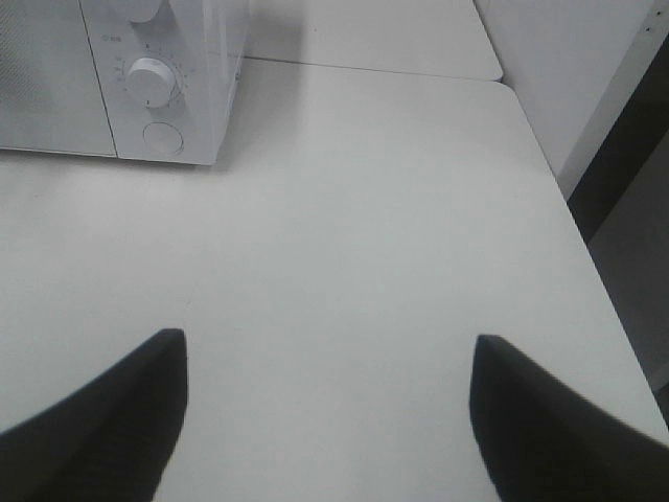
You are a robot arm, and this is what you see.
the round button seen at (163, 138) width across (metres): 0.034
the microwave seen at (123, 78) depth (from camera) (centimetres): 43.8
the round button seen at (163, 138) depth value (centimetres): 48.5
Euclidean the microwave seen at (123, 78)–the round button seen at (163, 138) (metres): 0.065
